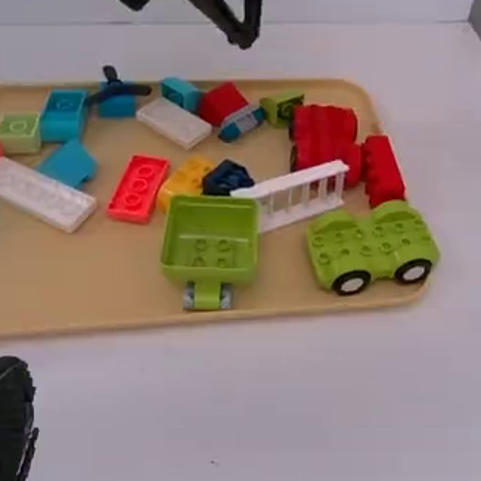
[request] To center the gripper on the green toy vehicle @ (388, 242), go left or right?
[reply] Hmm, right.
[request] Suppose you drive the end effector forward by 20 cm. Would you still come up short of the green toy vehicle @ (388, 242)? Yes or no?
[reply] Yes.
